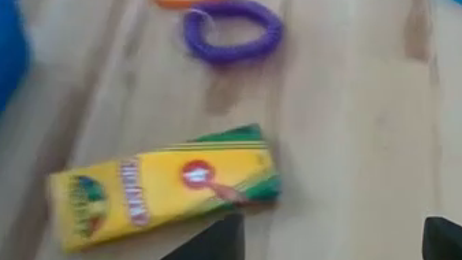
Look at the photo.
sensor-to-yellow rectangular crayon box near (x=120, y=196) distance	18.7 centimeters.
